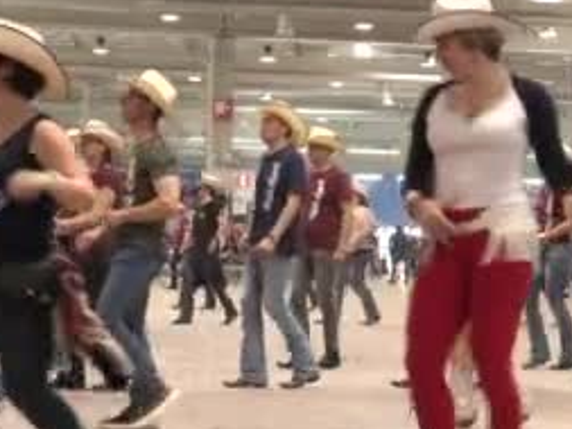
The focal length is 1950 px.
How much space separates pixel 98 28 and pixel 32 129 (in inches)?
1043

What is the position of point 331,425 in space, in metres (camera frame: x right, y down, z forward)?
(0.22, 1.05, 9.68)

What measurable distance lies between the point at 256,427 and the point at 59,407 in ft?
12.6

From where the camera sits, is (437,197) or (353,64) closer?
(437,197)

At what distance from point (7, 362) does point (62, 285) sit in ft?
0.88

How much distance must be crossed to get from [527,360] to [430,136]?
855cm

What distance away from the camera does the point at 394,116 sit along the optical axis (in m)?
53.7

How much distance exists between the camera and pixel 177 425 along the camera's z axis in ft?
31.2

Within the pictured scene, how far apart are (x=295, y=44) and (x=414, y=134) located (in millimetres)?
29426

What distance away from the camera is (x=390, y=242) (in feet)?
158

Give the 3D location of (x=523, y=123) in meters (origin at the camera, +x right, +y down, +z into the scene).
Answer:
(0.74, -0.28, 6.05)

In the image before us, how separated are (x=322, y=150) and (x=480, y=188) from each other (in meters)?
7.19

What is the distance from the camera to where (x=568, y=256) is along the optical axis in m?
13.7

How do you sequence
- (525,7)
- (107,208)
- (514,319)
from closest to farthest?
(514,319)
(107,208)
(525,7)

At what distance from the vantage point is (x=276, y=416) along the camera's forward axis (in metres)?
10.1

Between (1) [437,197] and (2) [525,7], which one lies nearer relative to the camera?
(1) [437,197]

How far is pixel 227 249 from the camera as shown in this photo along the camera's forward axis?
28743mm

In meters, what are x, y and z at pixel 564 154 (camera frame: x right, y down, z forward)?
(0.88, -0.19, 6.14)

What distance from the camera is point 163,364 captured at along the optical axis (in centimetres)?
1428

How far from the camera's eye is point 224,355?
15.4 metres

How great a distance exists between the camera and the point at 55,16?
30.7 m

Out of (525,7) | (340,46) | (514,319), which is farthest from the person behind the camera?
(340,46)
